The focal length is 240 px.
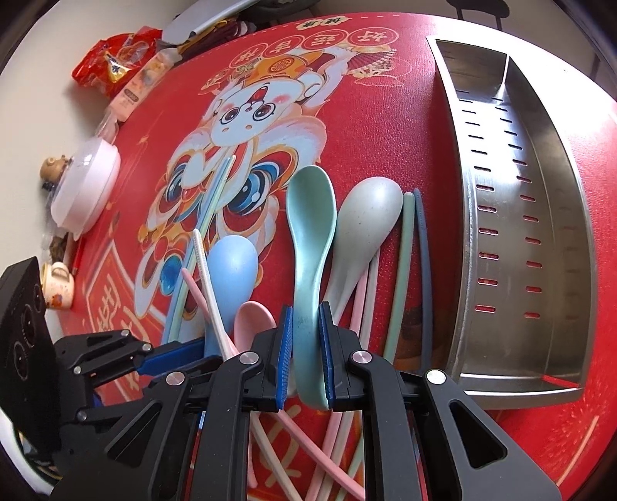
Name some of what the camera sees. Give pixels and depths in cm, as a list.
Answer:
- red desk (386,116): 16.6 cm
- dark blue chopstick (425,270): 12.5 cm

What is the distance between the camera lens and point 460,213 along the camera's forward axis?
12.6 cm

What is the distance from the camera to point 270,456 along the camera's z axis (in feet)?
0.39

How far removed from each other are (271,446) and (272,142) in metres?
0.25

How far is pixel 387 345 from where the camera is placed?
0.392 ft

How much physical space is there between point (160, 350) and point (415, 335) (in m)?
0.16

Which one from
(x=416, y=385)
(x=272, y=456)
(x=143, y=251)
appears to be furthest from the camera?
(x=143, y=251)

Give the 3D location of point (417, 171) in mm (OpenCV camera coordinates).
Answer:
(78, -58, 144)

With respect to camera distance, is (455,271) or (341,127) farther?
(341,127)

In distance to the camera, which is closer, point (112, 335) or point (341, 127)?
point (112, 335)

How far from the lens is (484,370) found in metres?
0.10

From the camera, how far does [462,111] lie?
0.462 ft

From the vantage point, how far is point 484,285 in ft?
0.36

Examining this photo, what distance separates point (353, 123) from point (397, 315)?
0.15 m

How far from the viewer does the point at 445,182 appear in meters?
0.14

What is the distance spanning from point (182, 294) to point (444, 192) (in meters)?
0.22

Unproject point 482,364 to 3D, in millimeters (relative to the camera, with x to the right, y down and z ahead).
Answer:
(102, 62, 97)

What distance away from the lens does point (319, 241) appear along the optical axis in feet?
0.44
